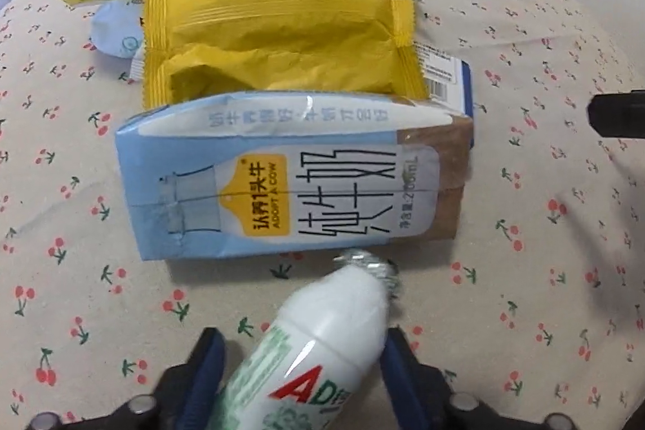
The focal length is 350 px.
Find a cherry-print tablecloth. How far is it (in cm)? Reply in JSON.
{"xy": [569, 346], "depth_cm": 13.6}
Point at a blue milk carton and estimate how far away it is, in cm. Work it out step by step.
Position in the image: (293, 183)
Edges: (290, 92), (312, 249)
Apparent size = sqrt((312 - 290)^2 + (249 - 92)^2) = 159 px
Physical size: about 5.2 cm
Distance = focal length * physical size / apparent size = 350 * 5.2 / 159 = 11.4 cm
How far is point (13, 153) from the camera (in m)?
0.147
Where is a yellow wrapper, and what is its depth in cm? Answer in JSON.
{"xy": [276, 36], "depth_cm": 11.7}
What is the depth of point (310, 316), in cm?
10.0
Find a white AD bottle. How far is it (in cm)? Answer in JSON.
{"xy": [302, 391], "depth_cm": 9.2}
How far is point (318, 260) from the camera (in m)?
0.141
